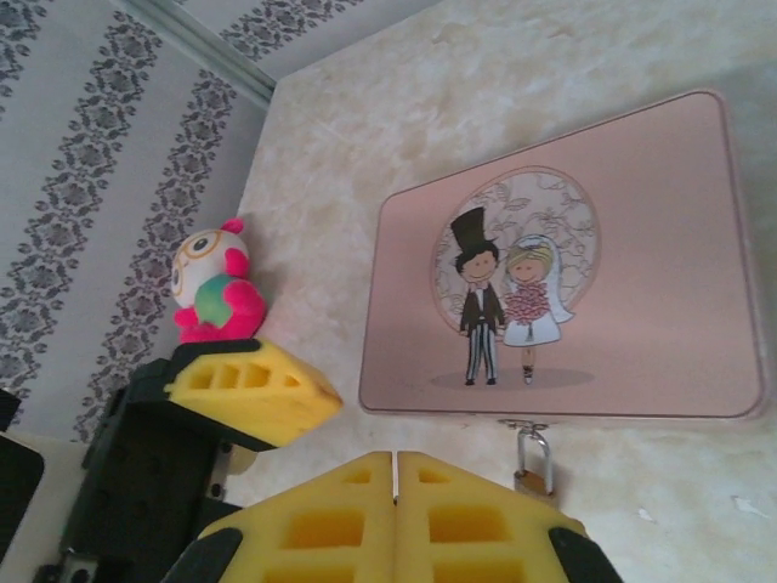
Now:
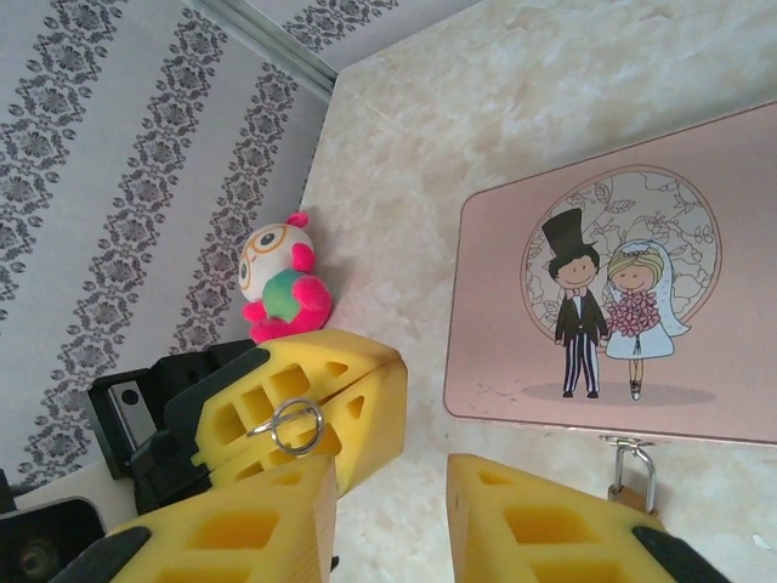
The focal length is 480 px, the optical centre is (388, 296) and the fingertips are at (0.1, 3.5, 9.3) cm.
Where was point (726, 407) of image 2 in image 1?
[604, 386]
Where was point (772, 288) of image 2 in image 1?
[640, 275]
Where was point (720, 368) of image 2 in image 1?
[598, 350]
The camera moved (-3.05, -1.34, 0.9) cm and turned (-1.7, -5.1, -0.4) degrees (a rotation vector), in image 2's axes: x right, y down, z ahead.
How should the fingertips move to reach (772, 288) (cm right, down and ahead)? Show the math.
Same point in image 1: (640, 275)
Lens distortion: small
Corrected for the turn = (640, 275) rotated by (1.7, 5.1, 0.4) degrees = (698, 261)
Parallax in x = 698 − 772 = -74 px
Pixels from centre = 698 − 388 = 310 px
Depth = (focal length × move right − pixels from centre × move ahead) ÷ parallax = (480 × (-3.05) − 310 × 0.9) ÷ (-74) = (-1464 − 279) ÷ (-74) = -1743 ÷ (-74) = 23.6 cm
Right of the camera ≈ 19.2 cm
Down from the camera ≈ -0.4 cm
Offset = (right, down, depth) − fingertips = (19.2, -0.4, 23.6) − (0.1, 3.5, 9.3) = (19.1, -3.9, 14.3) cm
Would the fingertips close on that exact spot? no
